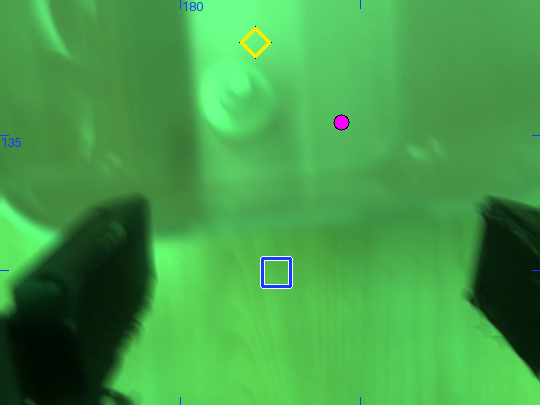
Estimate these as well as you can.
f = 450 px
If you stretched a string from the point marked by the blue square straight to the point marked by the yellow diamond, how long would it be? 122 millimetres
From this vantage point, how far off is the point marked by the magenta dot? 237 millimetres
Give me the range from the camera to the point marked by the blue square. 244 millimetres
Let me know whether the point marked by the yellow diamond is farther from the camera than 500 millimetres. no
